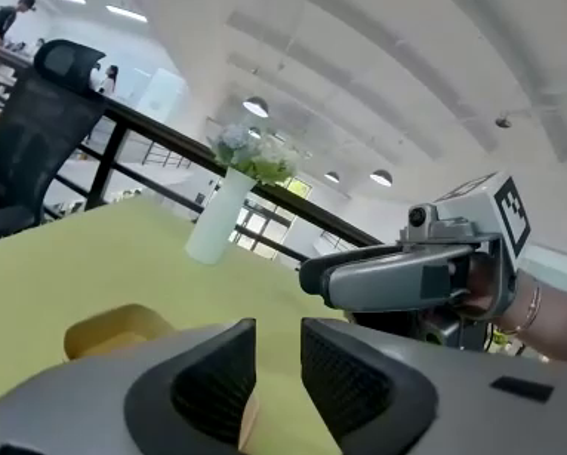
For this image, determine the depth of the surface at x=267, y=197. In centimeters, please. 89.8 centimeters
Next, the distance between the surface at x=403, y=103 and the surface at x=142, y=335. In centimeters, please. 496.9 centimeters
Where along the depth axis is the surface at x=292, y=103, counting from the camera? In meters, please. 4.862 meters
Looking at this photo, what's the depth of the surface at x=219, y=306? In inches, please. 16.0 inches
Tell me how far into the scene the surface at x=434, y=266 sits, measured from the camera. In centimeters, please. 12.2 centimeters
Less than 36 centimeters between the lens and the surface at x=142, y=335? Yes
